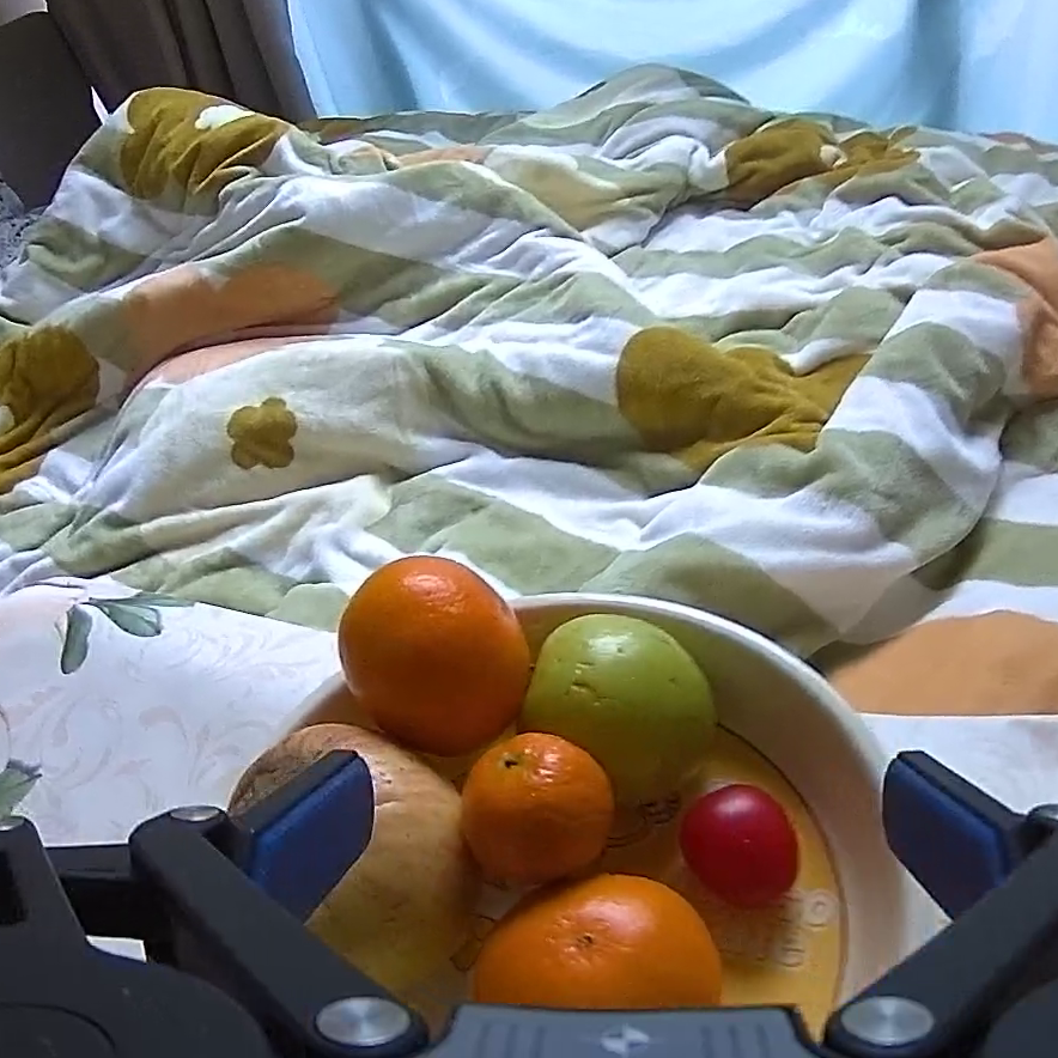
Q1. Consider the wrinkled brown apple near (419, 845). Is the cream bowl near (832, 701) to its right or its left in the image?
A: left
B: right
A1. B

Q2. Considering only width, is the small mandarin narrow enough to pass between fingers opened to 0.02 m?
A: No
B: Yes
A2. A

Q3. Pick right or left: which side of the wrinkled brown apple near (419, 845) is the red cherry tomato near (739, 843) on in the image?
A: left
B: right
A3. B

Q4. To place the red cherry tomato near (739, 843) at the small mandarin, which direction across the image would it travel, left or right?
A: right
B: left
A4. B

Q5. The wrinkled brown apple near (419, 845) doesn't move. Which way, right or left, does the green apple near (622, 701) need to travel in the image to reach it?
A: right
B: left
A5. B

